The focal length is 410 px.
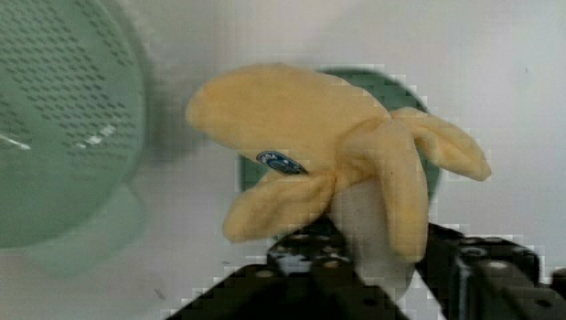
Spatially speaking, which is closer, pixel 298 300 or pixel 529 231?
pixel 298 300

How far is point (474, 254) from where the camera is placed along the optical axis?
125 mm

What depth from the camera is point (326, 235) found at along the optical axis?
139 millimetres

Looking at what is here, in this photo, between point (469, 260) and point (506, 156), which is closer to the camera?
point (469, 260)

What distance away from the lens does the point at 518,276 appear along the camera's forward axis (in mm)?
108

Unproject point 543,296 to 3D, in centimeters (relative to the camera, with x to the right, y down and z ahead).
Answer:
(5.6, 3.1, 9.0)

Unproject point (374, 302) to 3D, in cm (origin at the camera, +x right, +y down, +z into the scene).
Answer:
(1.8, 3.1, 8.7)

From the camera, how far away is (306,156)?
0.567ft

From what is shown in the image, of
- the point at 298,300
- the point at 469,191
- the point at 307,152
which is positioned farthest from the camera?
the point at 469,191

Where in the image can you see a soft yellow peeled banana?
(319, 140)

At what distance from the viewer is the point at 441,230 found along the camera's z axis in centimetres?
14.7

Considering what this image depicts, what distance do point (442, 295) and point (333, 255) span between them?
1.75 inches

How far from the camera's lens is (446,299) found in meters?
0.135

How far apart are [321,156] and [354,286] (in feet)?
0.256

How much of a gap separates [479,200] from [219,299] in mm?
269

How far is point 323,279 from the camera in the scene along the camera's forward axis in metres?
0.105

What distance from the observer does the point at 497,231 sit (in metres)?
0.312
